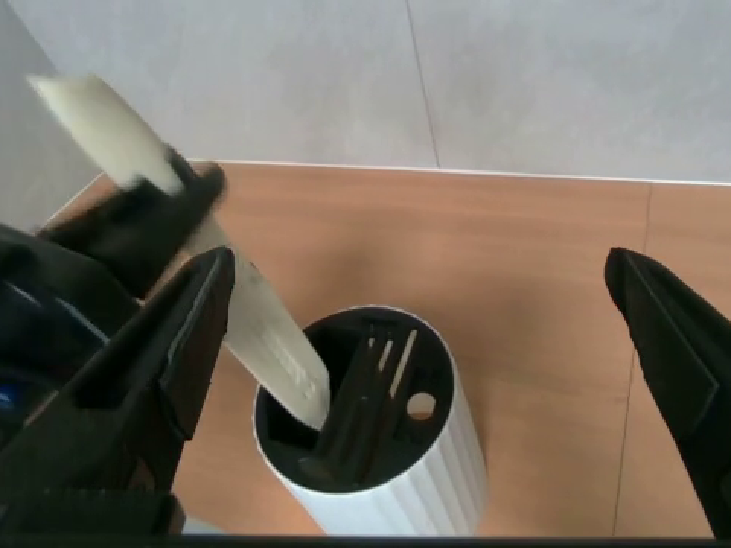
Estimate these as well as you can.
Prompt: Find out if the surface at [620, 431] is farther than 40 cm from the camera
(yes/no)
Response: yes

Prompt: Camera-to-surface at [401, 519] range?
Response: 32.9 cm

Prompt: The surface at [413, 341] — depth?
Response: 36.2 cm

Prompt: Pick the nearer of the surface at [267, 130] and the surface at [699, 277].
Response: the surface at [699, 277]

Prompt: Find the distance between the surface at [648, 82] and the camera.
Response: 57.6 cm

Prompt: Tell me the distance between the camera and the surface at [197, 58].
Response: 83.3 cm

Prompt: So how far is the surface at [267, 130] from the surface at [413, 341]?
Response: 64.6 cm

